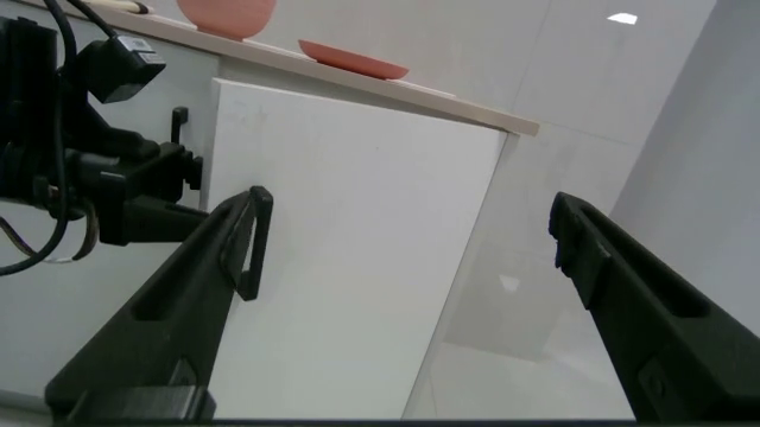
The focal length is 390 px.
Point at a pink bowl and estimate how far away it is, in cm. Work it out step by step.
Position in the image: (233, 19)
Endpoints: (189, 20), (268, 20)
Size in pixels = 268 − 189 = 79 px
Actual size ≈ 10.7 cm
Distance = focal length × actual size ÷ size in pixels = 390 × 10.7 ÷ 79 = 52.8 cm
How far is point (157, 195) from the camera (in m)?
0.296
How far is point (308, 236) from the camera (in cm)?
57.2
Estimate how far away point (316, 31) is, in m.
1.015
